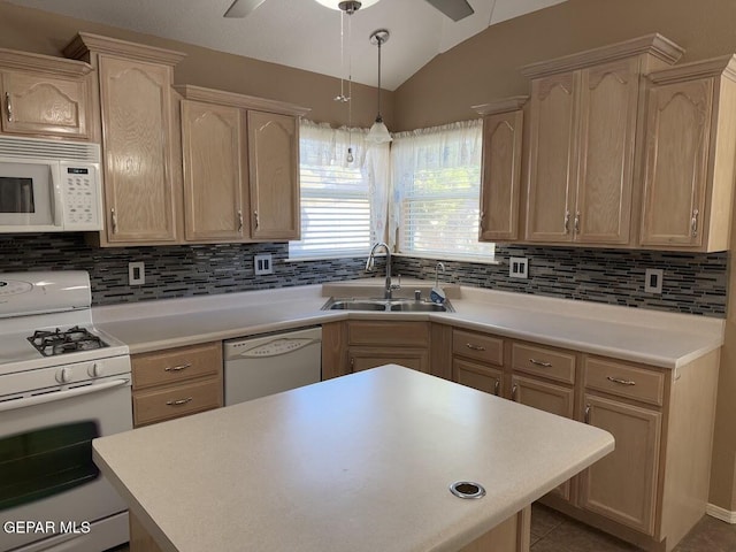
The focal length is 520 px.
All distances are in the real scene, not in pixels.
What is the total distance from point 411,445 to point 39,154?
2010mm

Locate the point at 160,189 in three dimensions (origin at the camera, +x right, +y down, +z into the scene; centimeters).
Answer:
(-104, -44, 262)

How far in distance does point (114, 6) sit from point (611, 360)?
2886mm

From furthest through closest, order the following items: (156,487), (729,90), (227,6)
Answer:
1. (227,6)
2. (729,90)
3. (156,487)

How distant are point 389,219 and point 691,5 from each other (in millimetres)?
2273

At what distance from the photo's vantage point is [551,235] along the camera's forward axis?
9.04 ft

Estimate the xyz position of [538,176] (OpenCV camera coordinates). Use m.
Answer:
(0.91, -0.53, 2.79)

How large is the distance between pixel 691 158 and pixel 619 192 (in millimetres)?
324

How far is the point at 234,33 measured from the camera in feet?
9.78

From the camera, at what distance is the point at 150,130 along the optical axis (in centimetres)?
256

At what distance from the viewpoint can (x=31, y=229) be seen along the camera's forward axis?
2.23 meters

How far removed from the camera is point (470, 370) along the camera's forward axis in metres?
2.84

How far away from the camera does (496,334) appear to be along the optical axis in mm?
2699

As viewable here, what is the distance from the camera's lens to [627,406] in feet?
7.31

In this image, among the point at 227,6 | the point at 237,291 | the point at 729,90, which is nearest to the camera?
the point at 729,90

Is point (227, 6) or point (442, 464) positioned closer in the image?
point (442, 464)

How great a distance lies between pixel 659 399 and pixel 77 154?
8.83ft

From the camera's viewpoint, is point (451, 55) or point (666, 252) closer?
point (666, 252)

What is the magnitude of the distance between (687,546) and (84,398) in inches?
106

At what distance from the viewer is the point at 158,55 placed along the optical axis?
2.54m

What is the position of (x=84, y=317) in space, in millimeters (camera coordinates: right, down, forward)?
(-1385, 205, 2553)

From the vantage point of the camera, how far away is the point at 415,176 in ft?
12.9

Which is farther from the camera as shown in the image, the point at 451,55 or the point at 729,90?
the point at 451,55
